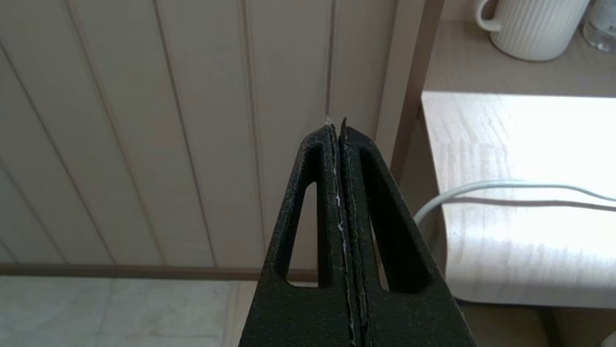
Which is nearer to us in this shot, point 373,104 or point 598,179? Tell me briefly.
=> point 598,179
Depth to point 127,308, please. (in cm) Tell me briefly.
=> About 104.4 cm from the camera.
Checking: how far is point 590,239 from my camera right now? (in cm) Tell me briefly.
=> Around 38.8 cm.
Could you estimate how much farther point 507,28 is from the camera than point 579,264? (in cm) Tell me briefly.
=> 14.2 cm.
